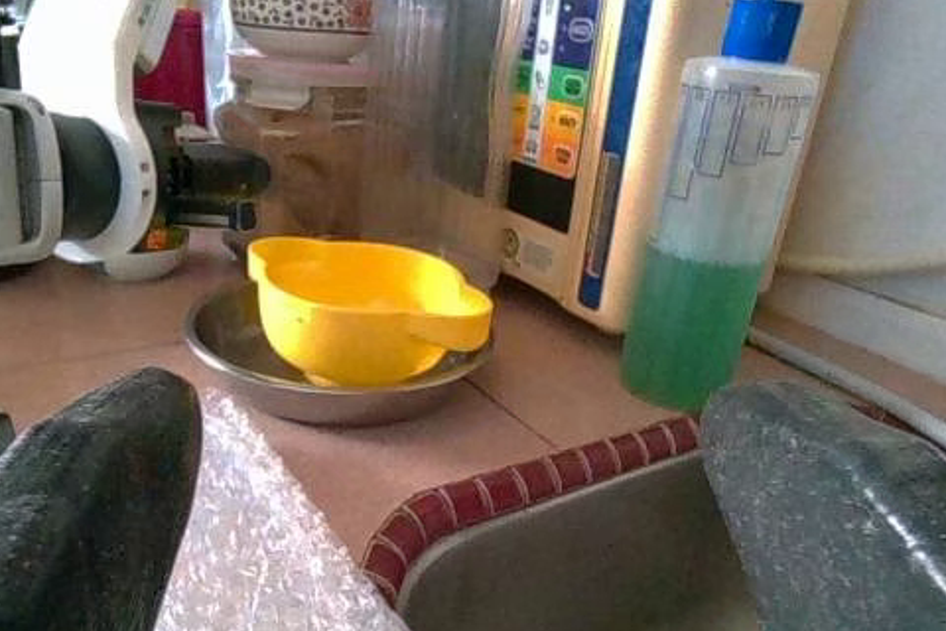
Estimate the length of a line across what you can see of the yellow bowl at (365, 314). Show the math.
Actual span: about 11.0 cm
Edge pixels: (260, 307), (489, 323)
Apparent span = sqrt((489 - 260)^2 + (323 - 307)^2) = 230 px
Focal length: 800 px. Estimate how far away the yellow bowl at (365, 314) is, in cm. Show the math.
Distance from the camera = focal length * actual span / apparent span = 800 * 11.0 / 230 = 38.3 cm
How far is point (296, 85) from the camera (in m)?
0.497
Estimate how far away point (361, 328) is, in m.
0.361
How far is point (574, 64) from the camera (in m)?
0.443
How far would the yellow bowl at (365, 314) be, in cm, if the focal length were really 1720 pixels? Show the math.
Distance from the camera = focal length * actual span / apparent span = 1720 * 11.0 / 230 = 82.3 cm
